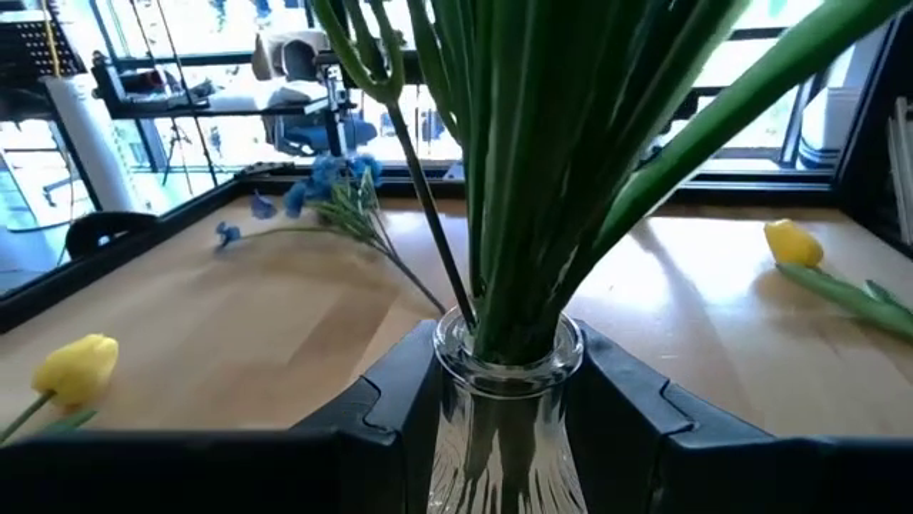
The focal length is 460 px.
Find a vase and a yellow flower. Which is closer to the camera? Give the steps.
Vase: at (502, 471), depth ≈ 9.2 cm
Yellow flower: at (74, 371), depth ≈ 26.9 cm
Comparison: 9.2 < 26.9
Answer: vase
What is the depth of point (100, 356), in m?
0.282
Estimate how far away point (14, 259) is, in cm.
235.0
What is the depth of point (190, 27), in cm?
277.5
